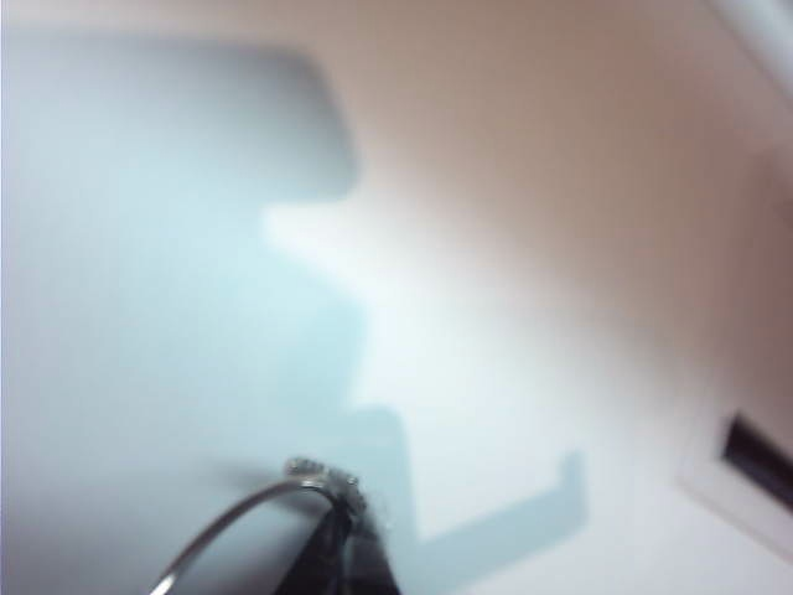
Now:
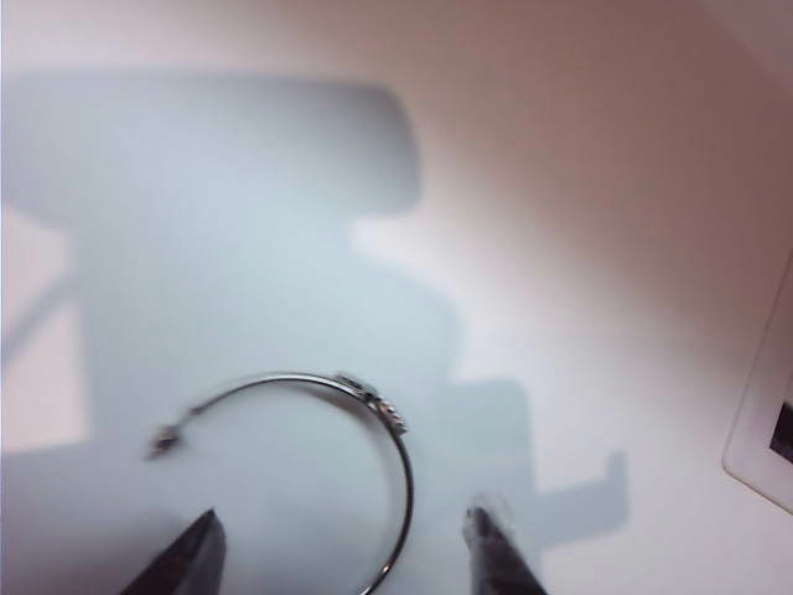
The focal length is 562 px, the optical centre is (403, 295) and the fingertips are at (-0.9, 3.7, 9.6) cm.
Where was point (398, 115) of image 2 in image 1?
[321, 88]
